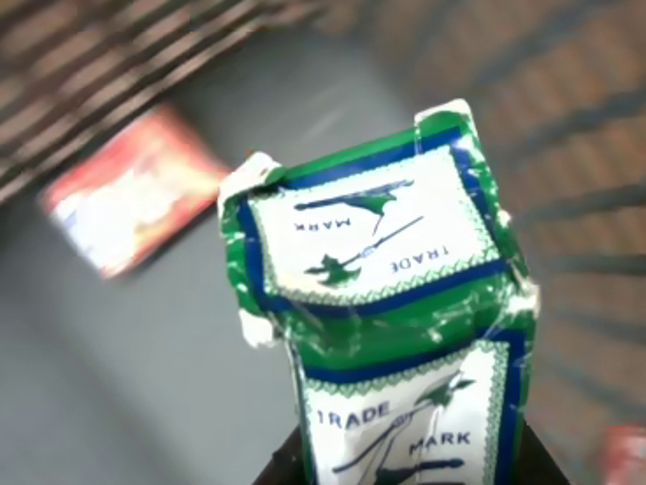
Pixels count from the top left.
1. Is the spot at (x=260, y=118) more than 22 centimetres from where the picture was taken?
Yes.
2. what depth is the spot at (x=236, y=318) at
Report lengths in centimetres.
~33.2 centimetres.
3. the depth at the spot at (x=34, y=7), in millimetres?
~200 millimetres.
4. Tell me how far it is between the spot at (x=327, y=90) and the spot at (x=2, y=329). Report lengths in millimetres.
~216 millimetres.
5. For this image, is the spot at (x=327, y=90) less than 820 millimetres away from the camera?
Yes.
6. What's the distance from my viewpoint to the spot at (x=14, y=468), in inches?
~13.0 inches.
